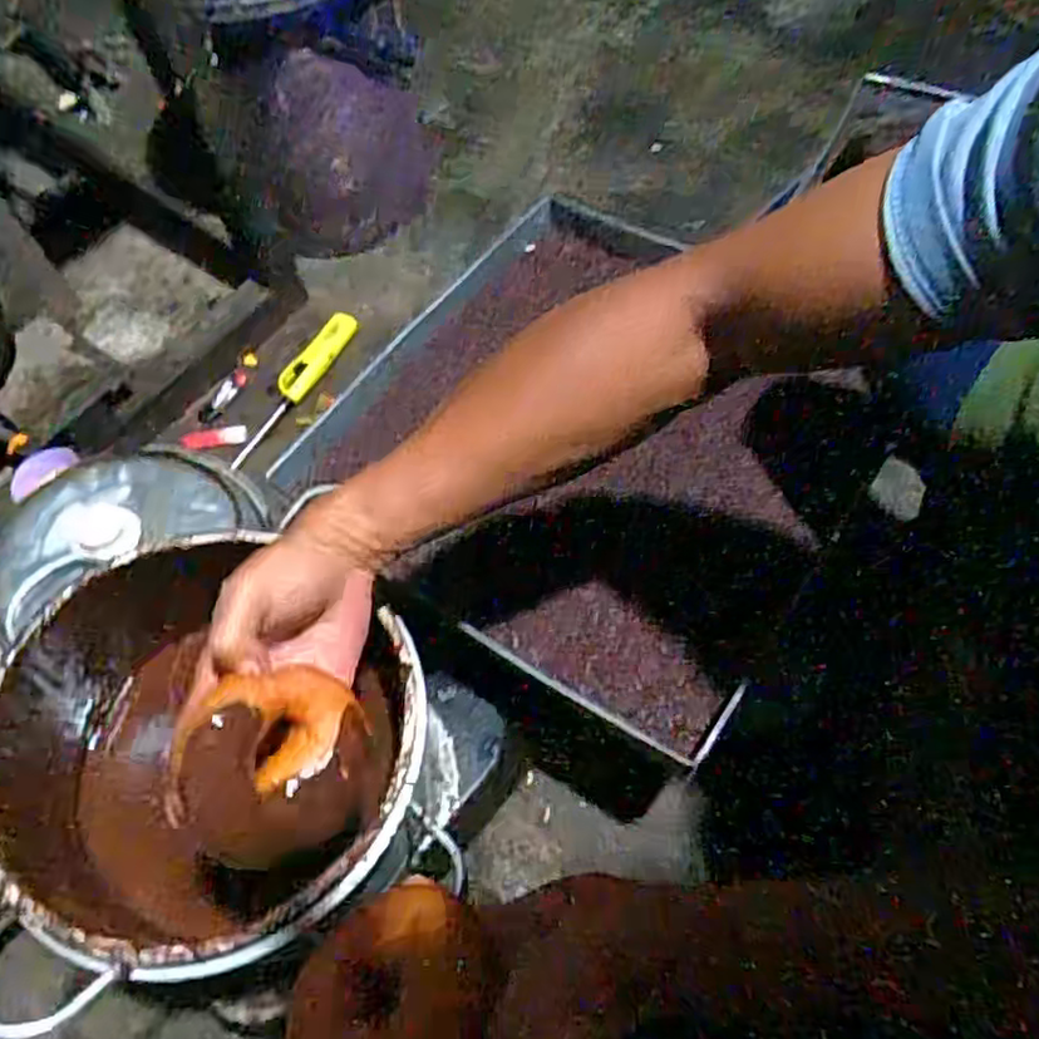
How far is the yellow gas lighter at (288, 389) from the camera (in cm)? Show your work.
Opposite edges: (355, 317), (232, 465)
Actual span ~ 24.6 cm
Span in the image = sqrt((355 - 232)**2 + (465 - 317)**2) = 192 px
Focal length ~ 810 px
Depth = focal length * actual span / span in the image = 810 * 24.6 / 192 = 103.8 cm
